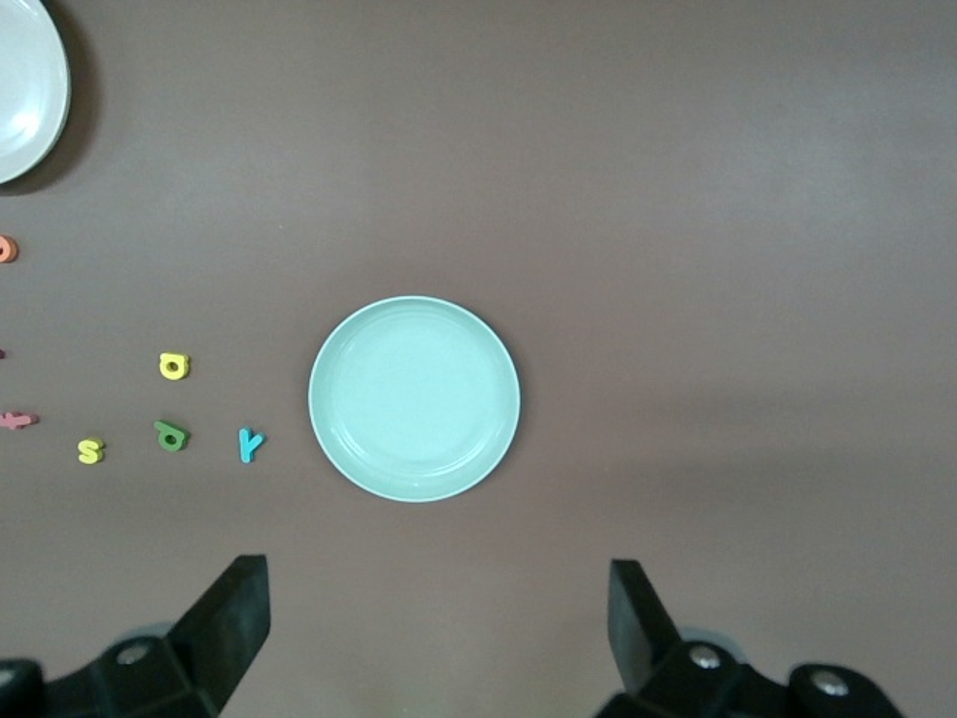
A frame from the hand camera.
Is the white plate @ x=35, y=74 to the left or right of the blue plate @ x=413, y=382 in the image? left
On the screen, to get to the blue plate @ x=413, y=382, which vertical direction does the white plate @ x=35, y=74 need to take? down
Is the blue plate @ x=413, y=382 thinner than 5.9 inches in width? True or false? false
